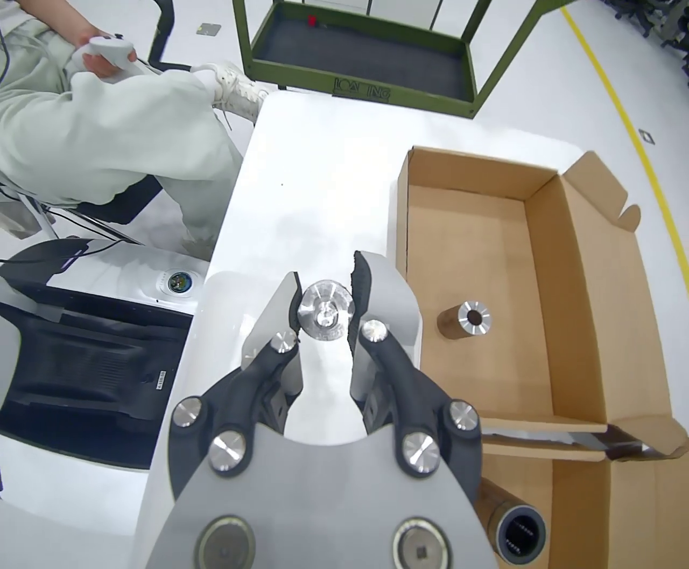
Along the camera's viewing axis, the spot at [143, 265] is 21.8 inches out.
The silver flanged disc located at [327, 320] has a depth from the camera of 4.3 inches.
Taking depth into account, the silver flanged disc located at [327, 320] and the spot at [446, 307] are 10.4 inches apart.
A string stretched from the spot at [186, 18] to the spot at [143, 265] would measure 67.9 inches.
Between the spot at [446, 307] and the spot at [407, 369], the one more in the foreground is the spot at [407, 369].
